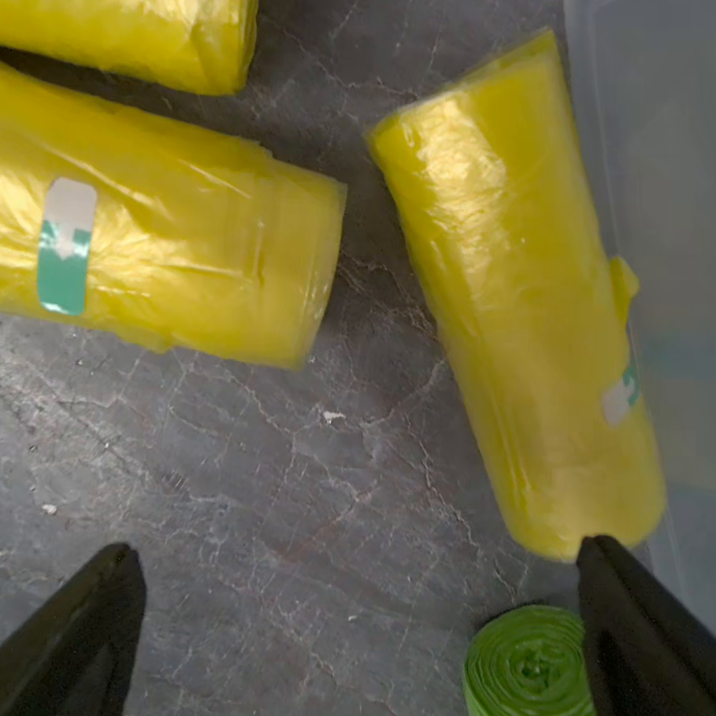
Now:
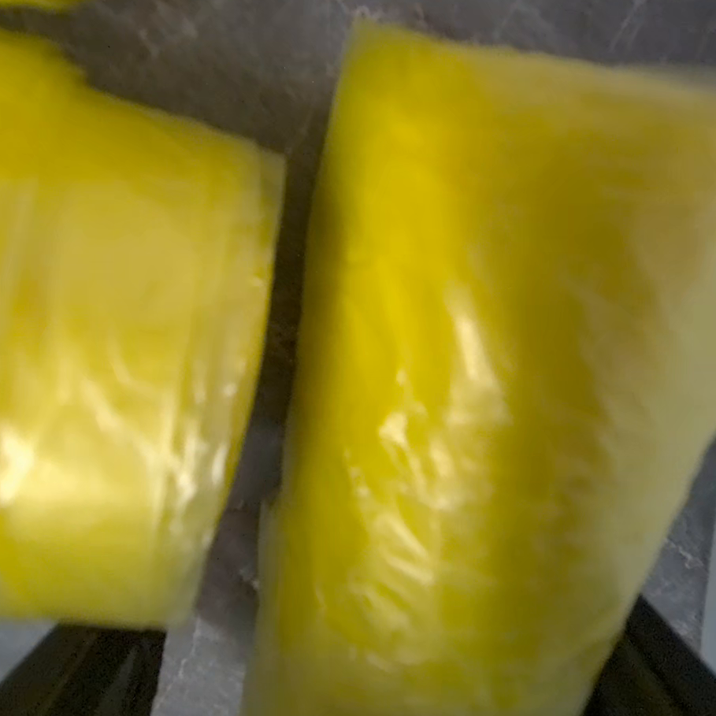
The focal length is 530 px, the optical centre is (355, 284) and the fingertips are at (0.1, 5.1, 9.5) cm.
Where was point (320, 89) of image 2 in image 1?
[337, 123]
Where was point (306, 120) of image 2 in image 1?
[330, 139]
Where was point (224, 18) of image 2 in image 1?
[288, 96]
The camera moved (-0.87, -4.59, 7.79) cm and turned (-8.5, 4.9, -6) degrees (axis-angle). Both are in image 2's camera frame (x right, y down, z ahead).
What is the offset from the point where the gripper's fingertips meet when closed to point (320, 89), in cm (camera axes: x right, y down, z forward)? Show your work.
Match in image 1: (337, 123)
Lens distortion: small, but non-square pixels can throw off triangulation
Depth by eye ~ 8.3 cm
Right of the camera ~ -0.5 cm
Down from the camera ~ -2.8 cm
From the fingertips = (right, down, depth) - fingertips = (-0.5, -2.8, 8.3) - (0.1, 5.1, 9.5) = (-0.6, -7.9, -1.2) cm
Between the fingers? no
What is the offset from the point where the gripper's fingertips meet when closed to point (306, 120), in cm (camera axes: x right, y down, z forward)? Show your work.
Match in image 1: (330, 139)
Lens distortion: small, but non-square pixels can throw off triangulation
Depth by eye ~ 8.4 cm
Right of the camera ~ -0.8 cm
Down from the camera ~ -2.4 cm
From the fingertips = (right, down, depth) - fingertips = (-0.8, -2.4, 8.4) - (0.1, 5.1, 9.5) = (-0.9, -7.5, -1.1) cm
Between the fingers? no
